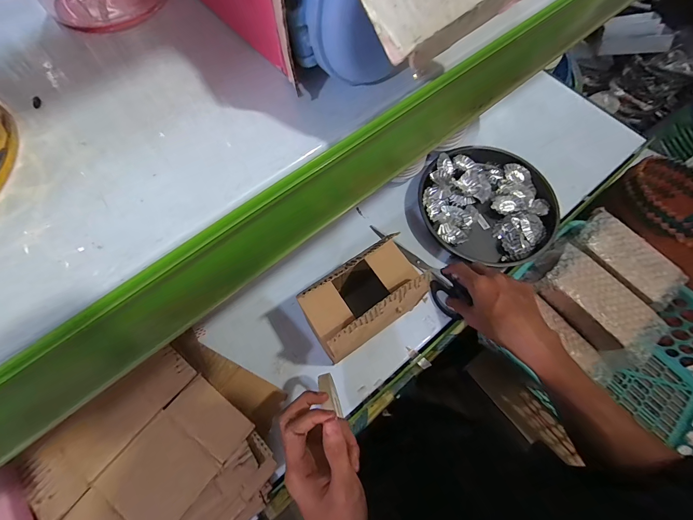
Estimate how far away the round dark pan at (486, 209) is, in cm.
52.0
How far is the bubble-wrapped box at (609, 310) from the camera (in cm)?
50.7
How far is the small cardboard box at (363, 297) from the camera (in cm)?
39.6
